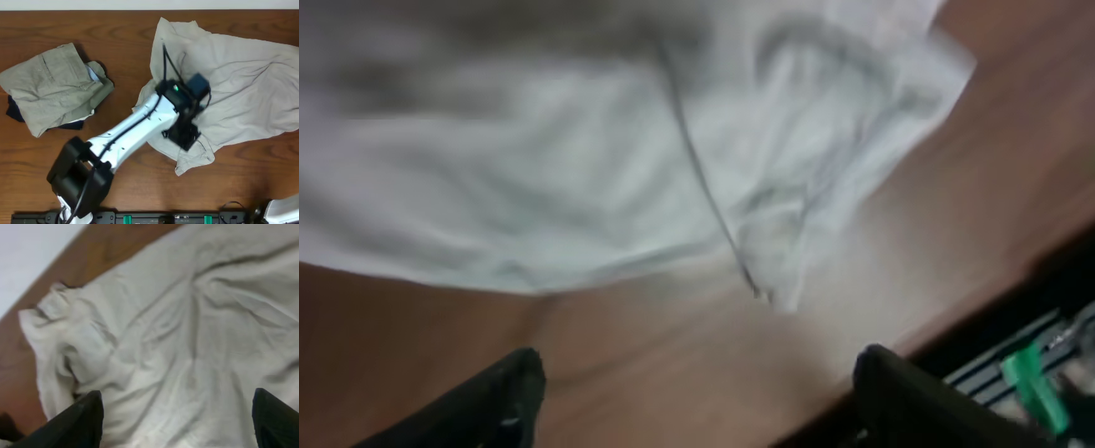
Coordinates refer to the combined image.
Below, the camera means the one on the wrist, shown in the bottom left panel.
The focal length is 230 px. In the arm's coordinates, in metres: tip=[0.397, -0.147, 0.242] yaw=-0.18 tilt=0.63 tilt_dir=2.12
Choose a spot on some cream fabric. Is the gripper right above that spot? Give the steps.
Cream fabric: pixel (220, 324)
Where the gripper would land: (255, 353)
Gap right in the image ≈ -0.049 m
Gap up in the image ≈ 0.040 m
Image right, in the arm's axes = (cos(yaw), sin(yaw)) = (cos(-0.18), sin(-0.18)) = (0.984, -0.179)
Image up, in the arm's axes = (-sin(yaw), cos(yaw)) = (0.179, 0.984)
Move = gap right · image right + gap up · image up = -0.049 · (0.984, -0.179) + 0.040 · (0.179, 0.984) = (-0.041, 0.048) m
Goal = tip + move = (0.397, -0.147) + (-0.041, 0.048) = (0.356, -0.099) m
Distance to move = √((-0.041)² + 0.048²) = 0.063 m
Lined up (within 0.02 m)? 0.063 ≥ 0.02, so no
